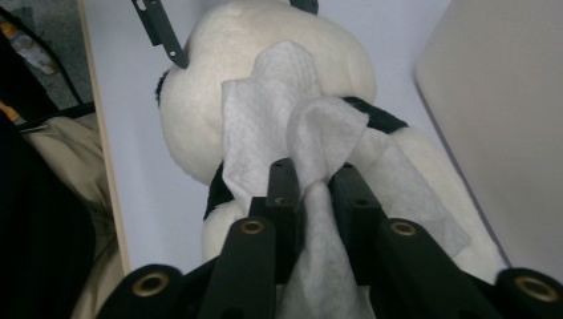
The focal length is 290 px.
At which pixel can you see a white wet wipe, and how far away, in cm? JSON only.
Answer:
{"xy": [292, 133], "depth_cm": 10.0}

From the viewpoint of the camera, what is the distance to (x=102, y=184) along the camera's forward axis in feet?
1.149

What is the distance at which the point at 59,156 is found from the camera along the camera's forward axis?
0.336m

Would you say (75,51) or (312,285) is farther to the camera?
(75,51)

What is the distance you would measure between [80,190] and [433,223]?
37.9 cm

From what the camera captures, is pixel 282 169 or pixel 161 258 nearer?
pixel 282 169

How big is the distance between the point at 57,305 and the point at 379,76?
0.393 m

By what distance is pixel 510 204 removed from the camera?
0.200m

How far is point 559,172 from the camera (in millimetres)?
159

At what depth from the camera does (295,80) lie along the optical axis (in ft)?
0.397

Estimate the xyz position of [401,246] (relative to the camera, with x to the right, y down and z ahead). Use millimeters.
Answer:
(25, 18, 61)

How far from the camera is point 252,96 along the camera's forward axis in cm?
11.6

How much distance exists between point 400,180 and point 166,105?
0.131 m

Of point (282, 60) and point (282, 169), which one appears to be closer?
point (282, 169)

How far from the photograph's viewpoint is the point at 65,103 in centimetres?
100.5

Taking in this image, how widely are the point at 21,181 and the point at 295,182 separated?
336 millimetres

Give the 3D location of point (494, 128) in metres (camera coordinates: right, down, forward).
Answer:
(0.146, -0.022, 0.196)

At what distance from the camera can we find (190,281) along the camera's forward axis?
5.7 cm
